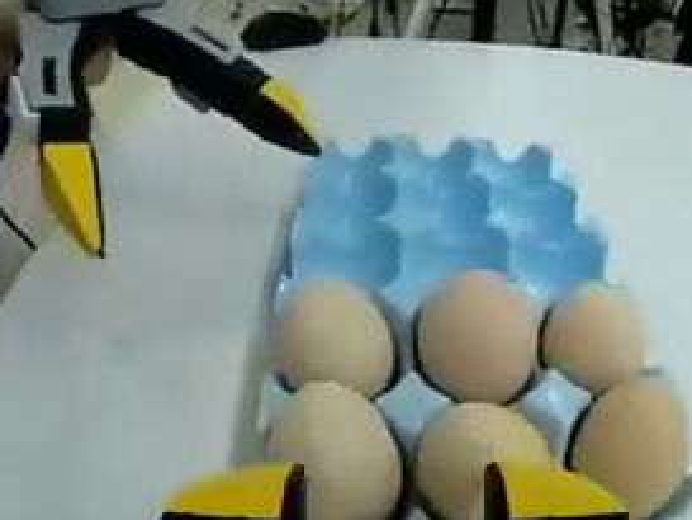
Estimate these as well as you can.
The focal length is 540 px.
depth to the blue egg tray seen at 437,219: 0.256 meters.
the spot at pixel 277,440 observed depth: 0.144 meters.
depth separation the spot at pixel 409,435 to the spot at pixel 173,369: 0.066 meters.
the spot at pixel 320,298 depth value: 0.177 meters.
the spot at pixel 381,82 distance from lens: 0.471 meters.
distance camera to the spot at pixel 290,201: 0.317 meters.
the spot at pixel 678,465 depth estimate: 0.134 meters.
